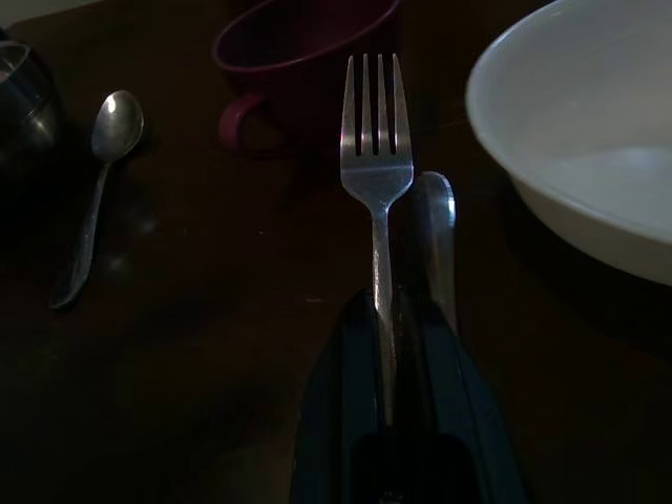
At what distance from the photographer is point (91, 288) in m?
0.216

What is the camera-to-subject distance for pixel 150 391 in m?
0.171

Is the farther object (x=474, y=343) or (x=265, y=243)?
(x=265, y=243)

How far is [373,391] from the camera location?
72mm

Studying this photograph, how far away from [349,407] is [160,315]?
0.483ft

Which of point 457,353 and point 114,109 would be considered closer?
point 457,353

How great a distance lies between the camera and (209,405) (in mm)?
160

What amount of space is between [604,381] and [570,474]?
1.15 inches

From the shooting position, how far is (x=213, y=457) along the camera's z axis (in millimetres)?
147

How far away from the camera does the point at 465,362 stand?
7.8 cm

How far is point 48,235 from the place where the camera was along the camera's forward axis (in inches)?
10.10

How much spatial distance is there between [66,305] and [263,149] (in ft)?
0.424

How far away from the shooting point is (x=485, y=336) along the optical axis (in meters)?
0.143

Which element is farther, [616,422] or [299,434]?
[616,422]

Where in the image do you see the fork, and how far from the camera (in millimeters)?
(375, 158), 130 millimeters

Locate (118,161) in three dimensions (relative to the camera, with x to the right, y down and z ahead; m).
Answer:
(-0.146, -0.057, 0.289)

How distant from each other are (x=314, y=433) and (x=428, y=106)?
0.197m

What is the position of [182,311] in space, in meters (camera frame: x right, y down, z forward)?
(-0.068, 0.029, 0.192)
